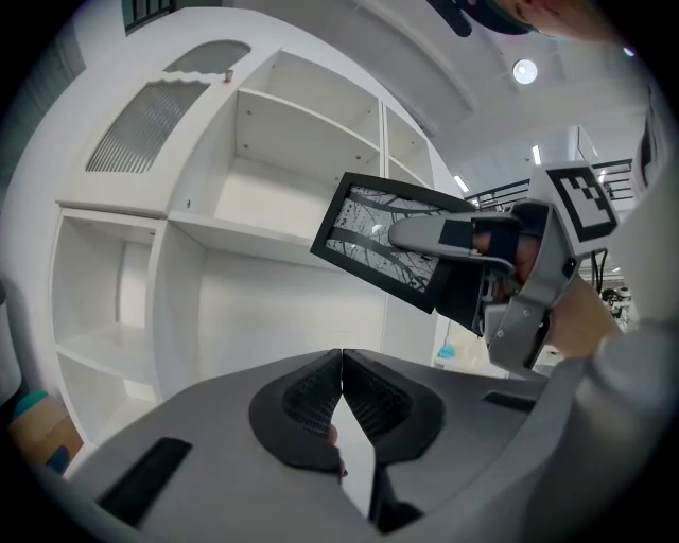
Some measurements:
the surface at 408,233 vs the surface at 368,214 closest: The surface at 408,233
farther from lens, the surface at 289,185 or the surface at 361,139: The surface at 289,185
depth of the surface at 288,379: 7 centimetres
camera-to-surface at 330,286 distance: 55 centimetres
the surface at 447,196 distance from viewpoint: 12 centimetres
the surface at 368,214 to the surface at 408,233 dist: 6 centimetres
the surface at 361,139–the surface at 330,286 distance: 46 centimetres
